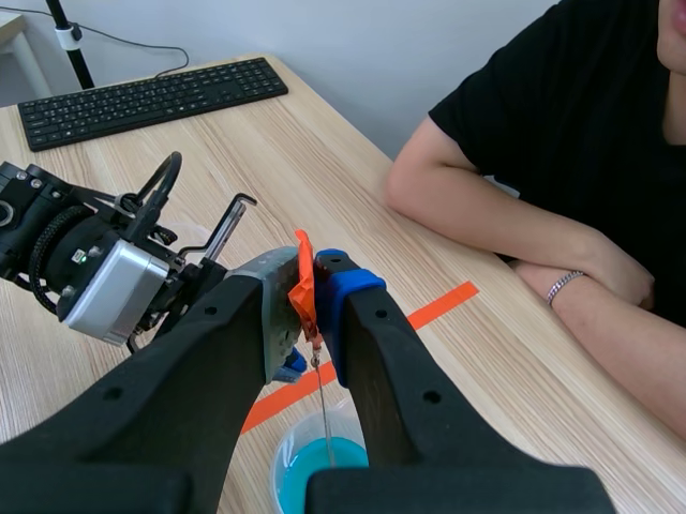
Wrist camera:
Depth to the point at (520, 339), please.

~47 cm

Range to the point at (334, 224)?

~57 cm

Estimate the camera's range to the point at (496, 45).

~77 cm

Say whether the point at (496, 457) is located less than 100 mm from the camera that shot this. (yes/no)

yes

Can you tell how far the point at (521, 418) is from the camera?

~41 cm

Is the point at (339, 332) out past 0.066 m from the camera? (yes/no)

yes

